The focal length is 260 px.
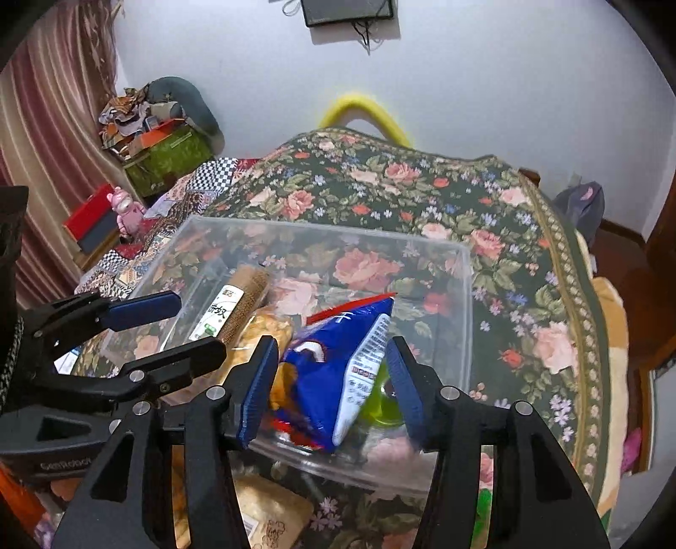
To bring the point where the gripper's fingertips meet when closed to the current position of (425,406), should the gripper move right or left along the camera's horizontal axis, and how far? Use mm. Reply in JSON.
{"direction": "right", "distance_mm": 29}

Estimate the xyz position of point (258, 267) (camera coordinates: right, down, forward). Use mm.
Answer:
(-65, -12, 233)

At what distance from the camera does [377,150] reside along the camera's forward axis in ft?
1.584

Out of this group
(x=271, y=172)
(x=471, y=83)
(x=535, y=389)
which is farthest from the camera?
(x=471, y=83)

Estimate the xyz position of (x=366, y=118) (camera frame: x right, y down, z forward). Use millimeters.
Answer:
(183, -810, 1125)

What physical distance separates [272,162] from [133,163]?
1.351m

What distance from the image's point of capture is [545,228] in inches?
10.73

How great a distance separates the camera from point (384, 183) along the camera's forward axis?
0.413 m

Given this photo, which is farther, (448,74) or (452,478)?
(448,74)

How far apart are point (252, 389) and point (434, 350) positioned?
16.1cm

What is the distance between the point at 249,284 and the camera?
0.220m

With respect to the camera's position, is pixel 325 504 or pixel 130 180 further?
pixel 130 180

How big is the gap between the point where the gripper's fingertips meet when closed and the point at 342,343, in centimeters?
2.0

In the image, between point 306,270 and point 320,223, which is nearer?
point 306,270

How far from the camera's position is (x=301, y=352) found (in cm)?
14.1

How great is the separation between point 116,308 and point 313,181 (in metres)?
0.328

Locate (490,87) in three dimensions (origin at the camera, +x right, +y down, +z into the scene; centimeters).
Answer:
(73.5, -88.8, 77.9)

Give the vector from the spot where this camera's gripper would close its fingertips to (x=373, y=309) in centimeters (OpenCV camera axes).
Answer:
(2.5, -1.9, 2.9)

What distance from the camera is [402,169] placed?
446 millimetres

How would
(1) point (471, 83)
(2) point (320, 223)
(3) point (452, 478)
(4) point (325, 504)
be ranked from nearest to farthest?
(3) point (452, 478) → (4) point (325, 504) → (2) point (320, 223) → (1) point (471, 83)

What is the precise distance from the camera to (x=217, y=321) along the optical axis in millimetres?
197

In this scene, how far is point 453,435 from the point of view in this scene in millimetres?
56

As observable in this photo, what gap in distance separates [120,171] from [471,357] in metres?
1.947

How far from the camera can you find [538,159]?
3.063 feet

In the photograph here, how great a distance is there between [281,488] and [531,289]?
300 mm

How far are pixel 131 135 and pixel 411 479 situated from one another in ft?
6.219

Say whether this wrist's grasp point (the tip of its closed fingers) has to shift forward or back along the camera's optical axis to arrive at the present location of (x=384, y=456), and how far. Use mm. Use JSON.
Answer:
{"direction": "forward", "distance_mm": 22}
